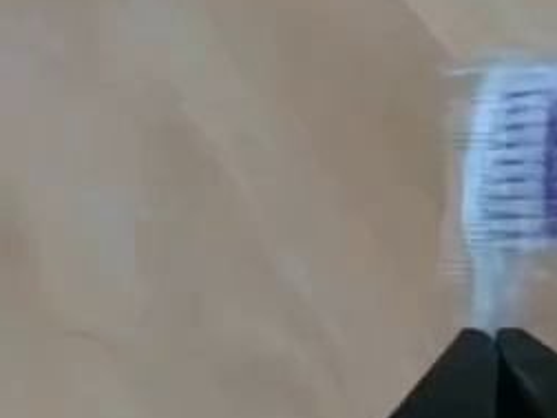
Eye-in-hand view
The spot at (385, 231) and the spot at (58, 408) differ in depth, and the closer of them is the spot at (385, 231).
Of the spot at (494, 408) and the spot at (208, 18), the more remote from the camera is the spot at (208, 18).
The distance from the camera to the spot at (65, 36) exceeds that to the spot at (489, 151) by 17.1 centimetres.
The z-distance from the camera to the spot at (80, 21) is 27.8 centimetres.
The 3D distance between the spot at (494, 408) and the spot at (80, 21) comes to 24.2 centimetres.
